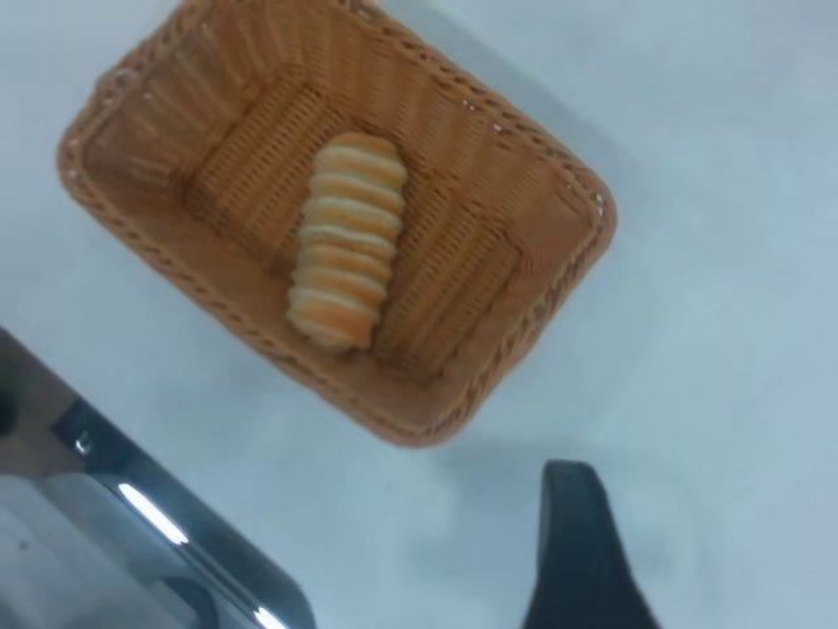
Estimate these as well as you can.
What is the longest measurement of the bread? Answer in a sentence. Tip to tip, the bread measures about 5.8 inches.
What's the bread's width? Answer in a sentence. The real width of the bread is roughly 2.4 inches.
Tell me the distance from the viewpoint to the bread. Answer in a sentence. In this image, the depth of the bread is roughly 19.8 inches.
Distance between the bread at (x=354, y=209) and the basket at (x=187, y=153) please
Answer in a sentence. The segment joining the bread at (x=354, y=209) and the basket at (x=187, y=153) has a length of 5.3 inches.
